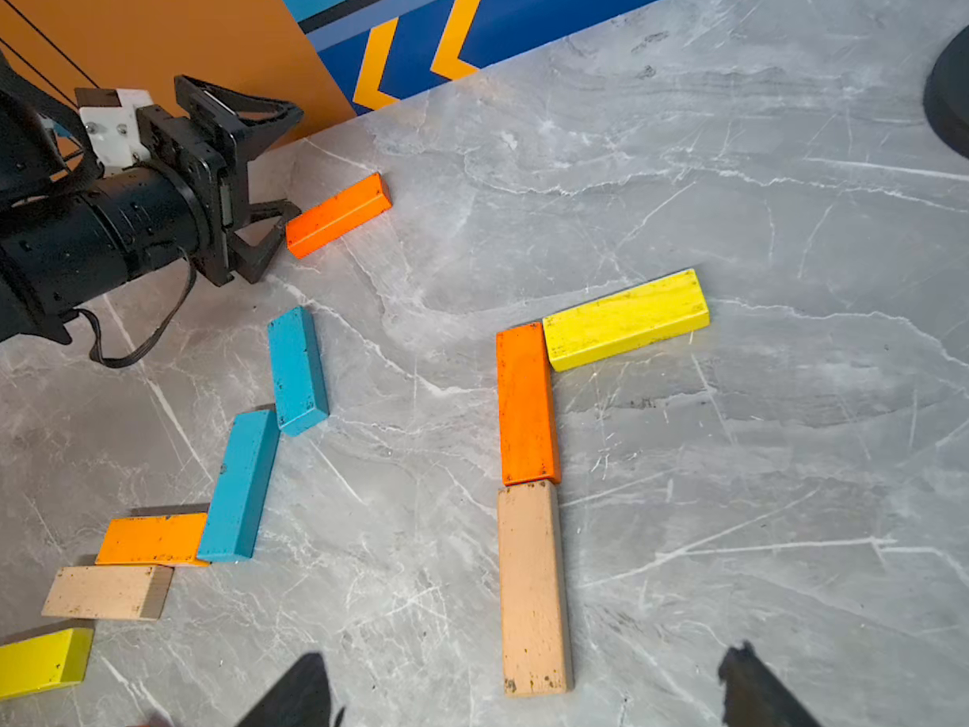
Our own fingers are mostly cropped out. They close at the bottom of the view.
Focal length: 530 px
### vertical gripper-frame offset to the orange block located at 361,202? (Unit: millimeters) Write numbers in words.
Fifteen millimetres up

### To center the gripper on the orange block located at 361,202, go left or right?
Left

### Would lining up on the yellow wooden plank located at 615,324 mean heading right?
Yep

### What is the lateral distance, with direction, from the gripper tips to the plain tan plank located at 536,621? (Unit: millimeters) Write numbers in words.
Two millimetres right

